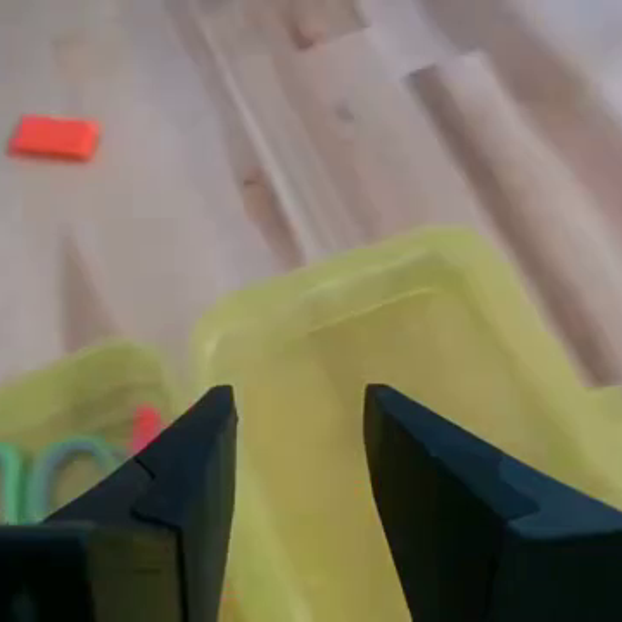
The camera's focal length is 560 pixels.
Input: In the photo, do the fingertips sit to the right or to the left of the case at (451, 380)?
Output: left
Input: Would the scissors at (33, 476) remain out of reach after the fingertips travel 31 cm straight toward it?
Output: no
Input: Down or up: in the picture, where is the scissors at (33, 476) compared with the case at (451, 380)?
Output: down
